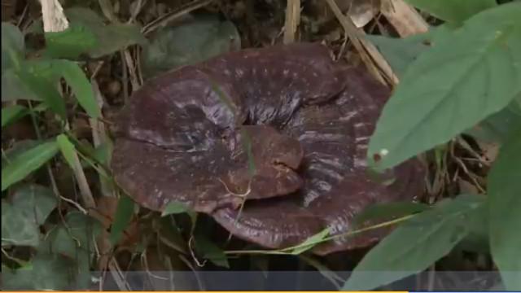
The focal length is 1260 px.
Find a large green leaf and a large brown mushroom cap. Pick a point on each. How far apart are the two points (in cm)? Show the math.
Large green leaf: at (189, 44), depth ≈ 76.5 cm
Large brown mushroom cap: at (275, 153), depth ≈ 64.4 cm
Offset in the image plane ≈ 8.3 cm
Depth offset = 76.5 - 64.4 = 12.1 cm
Total distance = √(offset in the image plane² + depth offset²) = √(8.3² + 12.1²) = 14.7 cm
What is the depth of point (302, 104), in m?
0.687
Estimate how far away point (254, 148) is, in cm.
65.2
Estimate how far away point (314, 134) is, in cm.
67.9
